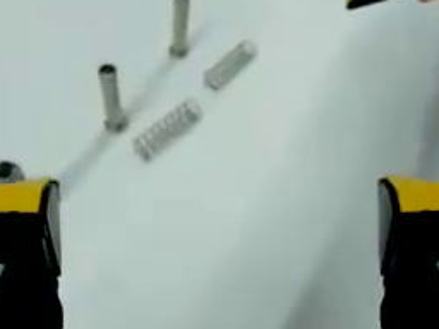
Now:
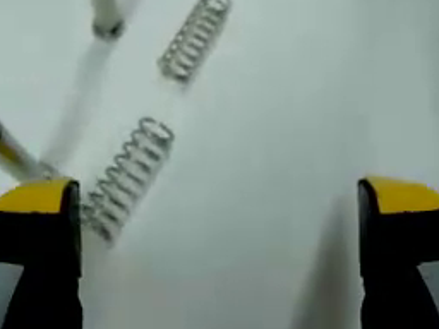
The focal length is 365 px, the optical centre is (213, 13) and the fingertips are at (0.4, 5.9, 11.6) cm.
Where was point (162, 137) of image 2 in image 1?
[193, 122]
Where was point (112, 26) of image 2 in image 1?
[180, 50]
